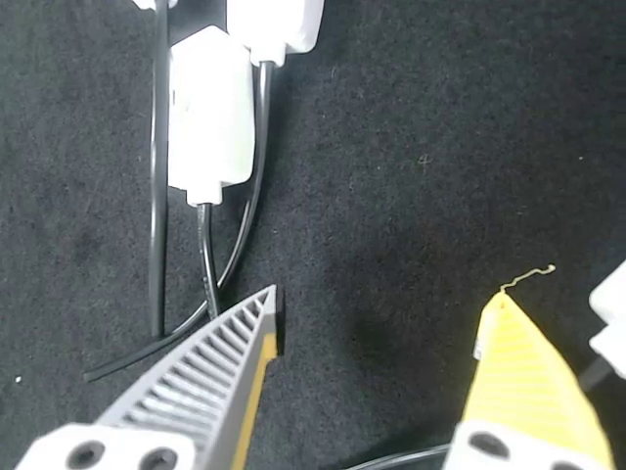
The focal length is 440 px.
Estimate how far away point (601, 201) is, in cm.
12.3
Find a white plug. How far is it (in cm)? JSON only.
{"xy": [275, 28], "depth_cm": 14.5}
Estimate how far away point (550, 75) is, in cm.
13.1
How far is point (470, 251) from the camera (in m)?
0.13
